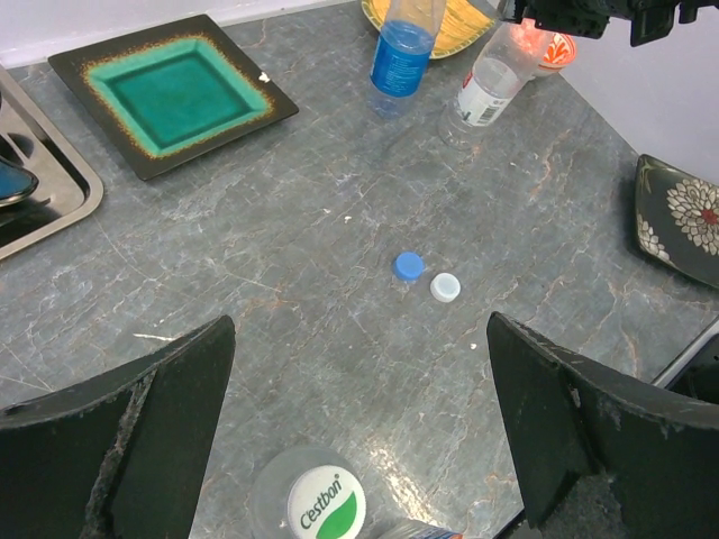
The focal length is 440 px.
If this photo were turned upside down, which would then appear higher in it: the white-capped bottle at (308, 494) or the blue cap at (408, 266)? The white-capped bottle
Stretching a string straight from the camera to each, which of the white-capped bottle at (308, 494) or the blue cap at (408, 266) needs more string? The blue cap
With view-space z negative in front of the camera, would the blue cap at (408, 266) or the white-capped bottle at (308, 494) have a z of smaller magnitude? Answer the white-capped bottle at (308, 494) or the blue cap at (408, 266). The white-capped bottle
